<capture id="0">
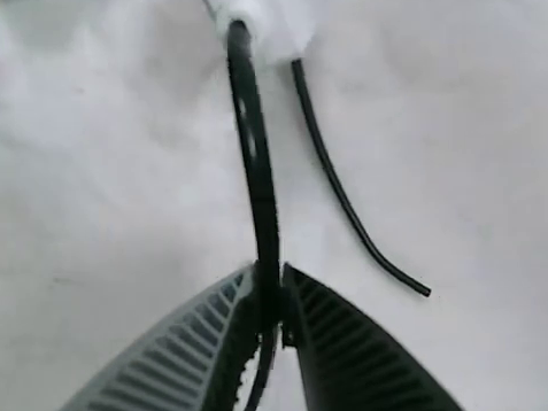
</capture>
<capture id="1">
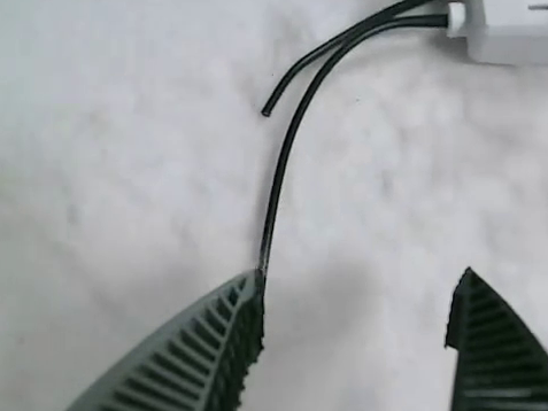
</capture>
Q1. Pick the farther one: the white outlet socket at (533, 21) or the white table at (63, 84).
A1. the white table

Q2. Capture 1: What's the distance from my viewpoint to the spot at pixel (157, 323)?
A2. 14.9 centimeters

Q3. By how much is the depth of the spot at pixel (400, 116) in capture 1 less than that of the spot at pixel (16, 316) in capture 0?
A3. 4.5 centimeters

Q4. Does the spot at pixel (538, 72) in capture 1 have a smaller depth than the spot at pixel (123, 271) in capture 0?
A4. yes

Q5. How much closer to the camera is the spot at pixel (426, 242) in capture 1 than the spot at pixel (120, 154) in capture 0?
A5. 2.9 centimeters

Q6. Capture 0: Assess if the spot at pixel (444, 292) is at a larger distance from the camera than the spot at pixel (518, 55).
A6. yes

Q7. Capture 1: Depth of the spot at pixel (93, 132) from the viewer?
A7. 16.6 centimeters

